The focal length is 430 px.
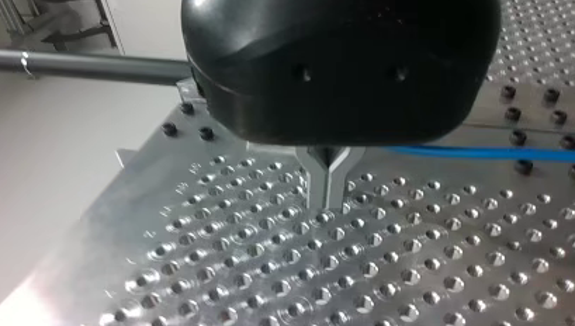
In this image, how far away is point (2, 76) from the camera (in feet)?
6.51

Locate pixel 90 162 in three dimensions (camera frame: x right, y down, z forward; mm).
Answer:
(-661, -2, 1450)

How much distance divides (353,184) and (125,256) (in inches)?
5.40

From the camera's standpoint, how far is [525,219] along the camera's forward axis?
0.754 feet

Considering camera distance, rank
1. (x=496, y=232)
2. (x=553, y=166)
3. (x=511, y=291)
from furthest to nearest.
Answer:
1. (x=553, y=166)
2. (x=496, y=232)
3. (x=511, y=291)

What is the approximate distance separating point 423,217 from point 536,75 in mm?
196

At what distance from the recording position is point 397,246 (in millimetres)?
222

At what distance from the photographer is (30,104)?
1.77 metres

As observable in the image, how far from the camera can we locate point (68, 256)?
0.23 m

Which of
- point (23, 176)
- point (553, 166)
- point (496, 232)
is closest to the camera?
point (496, 232)

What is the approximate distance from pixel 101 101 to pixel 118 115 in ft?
0.49

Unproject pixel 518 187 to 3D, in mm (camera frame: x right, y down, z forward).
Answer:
(135, 14, 250)

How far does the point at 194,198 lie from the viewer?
0.27 m

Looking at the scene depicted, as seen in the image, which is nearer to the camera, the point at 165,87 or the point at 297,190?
the point at 297,190

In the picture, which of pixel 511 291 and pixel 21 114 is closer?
pixel 511 291

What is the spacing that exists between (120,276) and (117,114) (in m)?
1.56

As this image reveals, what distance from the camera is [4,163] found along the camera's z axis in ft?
4.90

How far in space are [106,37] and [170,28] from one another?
551 millimetres

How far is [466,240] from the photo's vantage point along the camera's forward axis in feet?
0.73

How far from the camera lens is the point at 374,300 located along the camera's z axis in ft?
0.65

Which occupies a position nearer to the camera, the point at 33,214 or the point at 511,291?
the point at 511,291

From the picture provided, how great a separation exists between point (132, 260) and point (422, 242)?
15.4 cm

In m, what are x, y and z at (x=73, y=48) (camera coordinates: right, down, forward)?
(-1.027, -0.550, 2.095)
